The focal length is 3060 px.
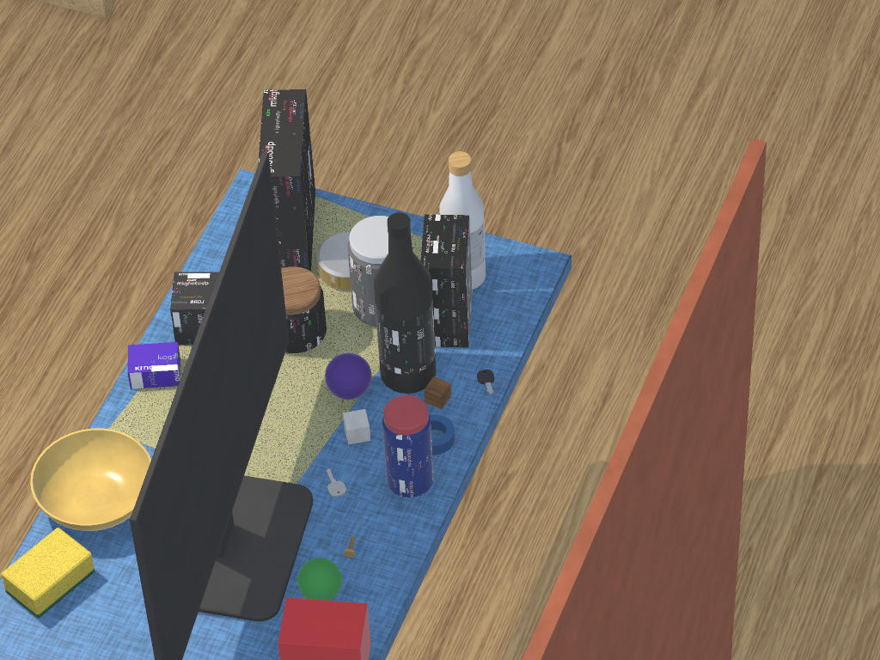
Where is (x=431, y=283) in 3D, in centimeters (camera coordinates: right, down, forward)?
(-1.1, -6.2, 408.5)

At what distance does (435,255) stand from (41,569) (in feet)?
2.18

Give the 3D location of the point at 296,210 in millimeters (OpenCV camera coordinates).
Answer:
(-196, -163, 4169)

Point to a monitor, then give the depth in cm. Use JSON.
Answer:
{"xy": [207, 448], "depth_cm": 373.8}

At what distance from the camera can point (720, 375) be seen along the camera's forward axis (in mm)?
4119

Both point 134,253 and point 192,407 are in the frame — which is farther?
point 134,253

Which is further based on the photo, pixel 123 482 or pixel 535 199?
pixel 535 199

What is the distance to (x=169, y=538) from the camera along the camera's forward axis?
3.62 metres

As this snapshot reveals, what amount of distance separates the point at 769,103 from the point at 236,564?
2.18 meters

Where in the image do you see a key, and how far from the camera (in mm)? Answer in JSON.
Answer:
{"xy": [335, 486], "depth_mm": 4029}

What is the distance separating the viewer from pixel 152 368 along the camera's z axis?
413.0 cm

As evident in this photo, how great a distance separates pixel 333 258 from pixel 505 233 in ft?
4.53

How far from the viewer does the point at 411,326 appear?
4.03 meters

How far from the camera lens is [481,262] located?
4226mm

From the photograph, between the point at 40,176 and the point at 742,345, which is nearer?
the point at 742,345

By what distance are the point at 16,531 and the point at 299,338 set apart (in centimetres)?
120.9

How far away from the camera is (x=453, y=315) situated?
4133 millimetres

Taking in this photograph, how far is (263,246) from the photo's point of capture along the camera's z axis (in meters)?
3.87

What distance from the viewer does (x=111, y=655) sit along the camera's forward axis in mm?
3869
